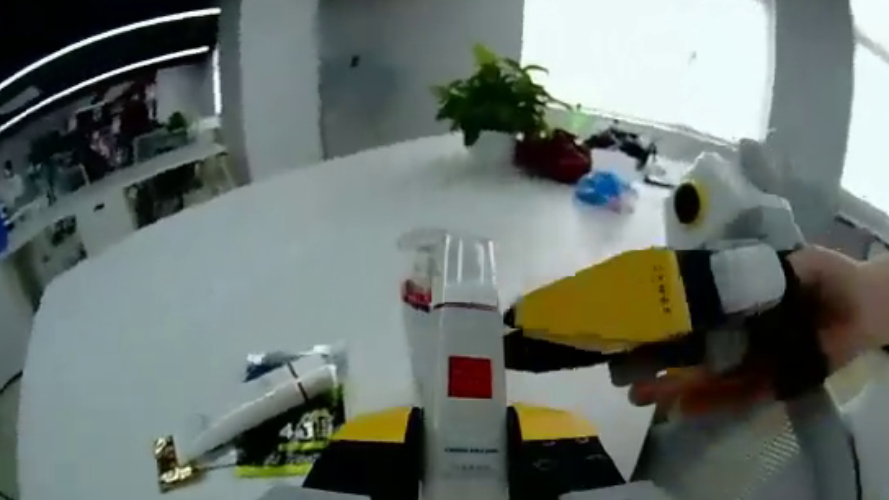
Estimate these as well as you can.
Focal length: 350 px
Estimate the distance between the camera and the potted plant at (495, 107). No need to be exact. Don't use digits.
thirty-four inches
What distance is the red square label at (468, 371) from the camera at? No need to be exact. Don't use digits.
four inches
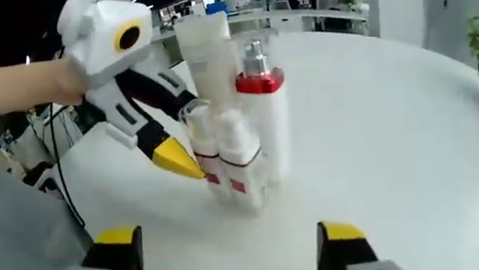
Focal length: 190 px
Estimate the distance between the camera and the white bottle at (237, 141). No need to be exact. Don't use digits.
six inches
